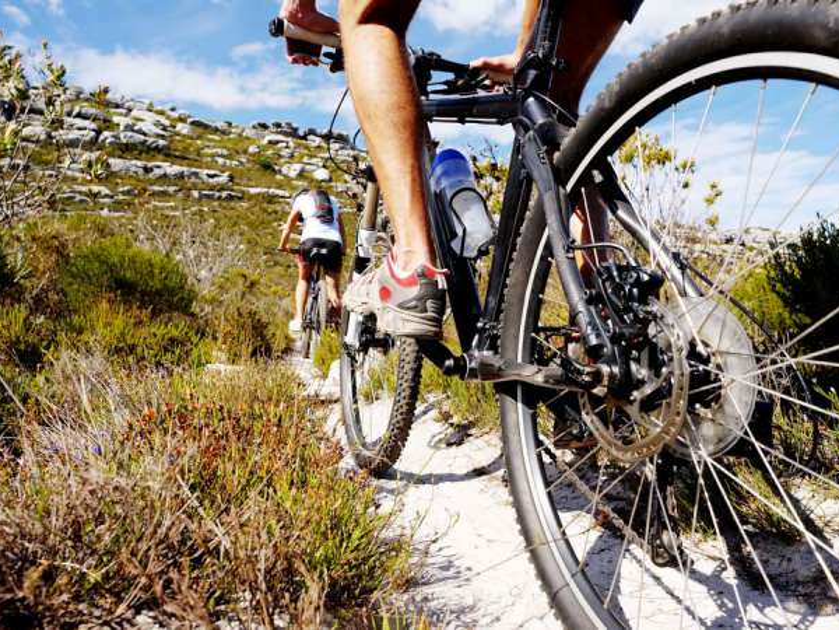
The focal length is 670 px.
What is the length of the disc brake rotor at pixel <634, 413> at its widest or tallest, whichever is longer? In meters, please. 0.17
I need to know which of the water bottle at pixel <462, 203> and the disc brake rotor at pixel <634, 413> is farther from the camera. water bottle
which is larger the water bottle at pixel <462, 203> or the handlebar grip at pixel <302, 34> water bottle
teleop here, will the water bottle at pixel <462, 203> fit between the pads at 0.03 meters open? (Y/N) N.
Which is further into the scene, the front fork at pixel <364, 248> or the handlebar at pixel <418, 62>? front fork
